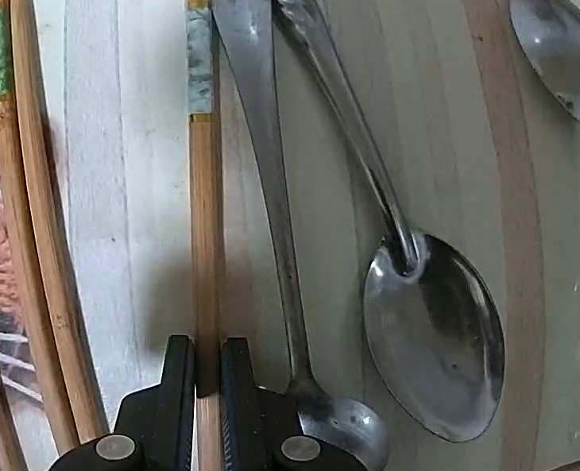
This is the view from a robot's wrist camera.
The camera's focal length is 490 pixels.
The vector from the spot at (385, 154) to the small ladle located at (265, 163) has a length of 0.033 meters.
Judging by eye, the small ladle located at (265, 163) is 0.129 meters from the camera.
As the crow flies, the large spoon located at (424, 322) to the spot at (529, 184) is 0.053 meters.
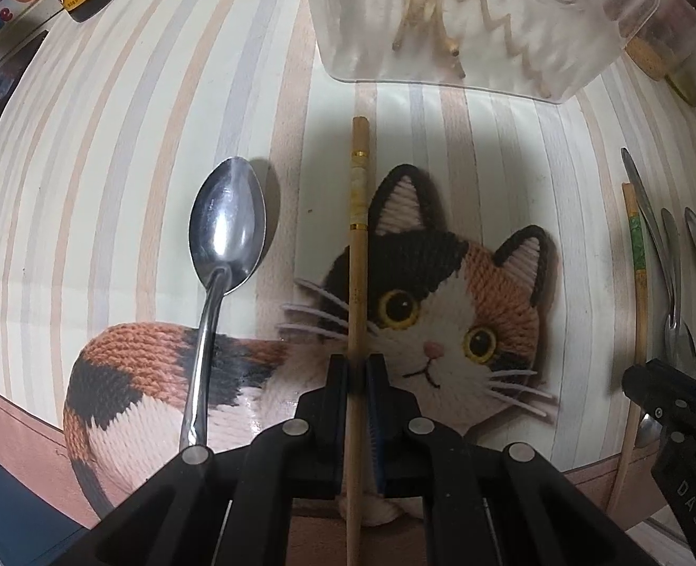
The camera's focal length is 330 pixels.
The vector from the steel spoon located at (224, 258) to the cat-picture mat located at (456, 300) has a length of 0.098 meters.
Judging by eye, the steel spoon located at (224, 258) is 0.127 meters from the camera.
As the crow flies, the spot at (314, 128) to the spot at (478, 268) is 0.100 meters.
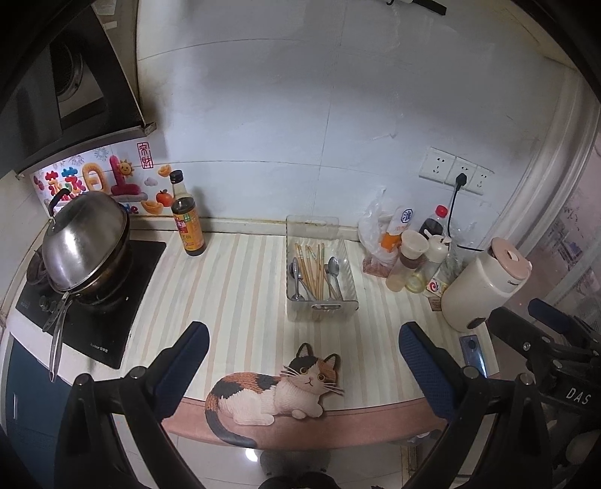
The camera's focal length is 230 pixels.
The vector from the spot at (171, 405) to the cat-shaped mat located at (278, 391) has a length of 0.398 meters.
Judging by eye, the chopsticks located at (314, 273) are 0.609 meters from the camera.
As the crow flies, the spot at (213, 440) to the chopsticks located at (314, 273) is 0.471 meters.
